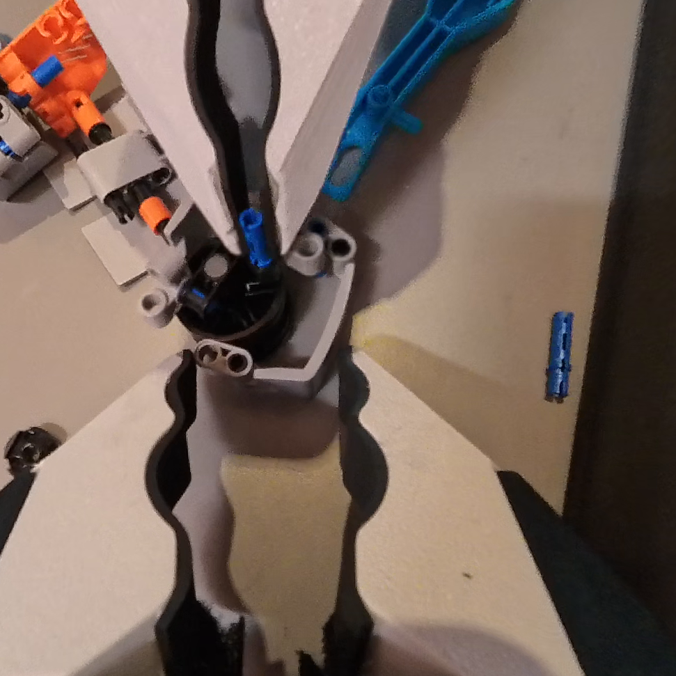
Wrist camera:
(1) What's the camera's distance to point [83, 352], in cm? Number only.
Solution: 16.2
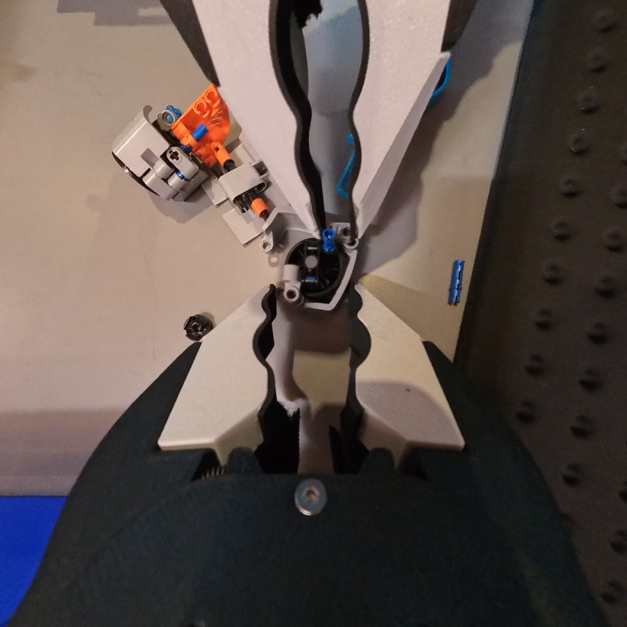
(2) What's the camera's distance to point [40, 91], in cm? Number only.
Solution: 18.5
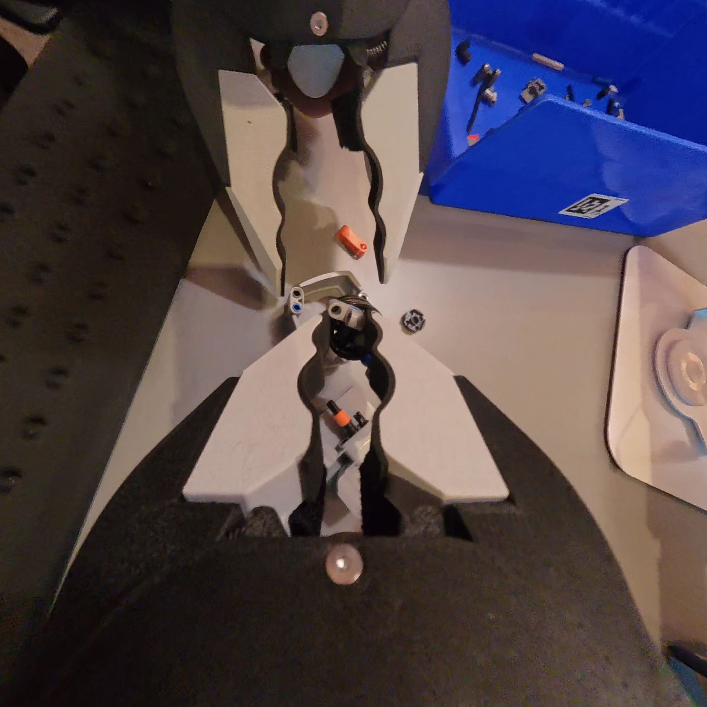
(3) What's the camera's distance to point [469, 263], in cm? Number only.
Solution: 25.0
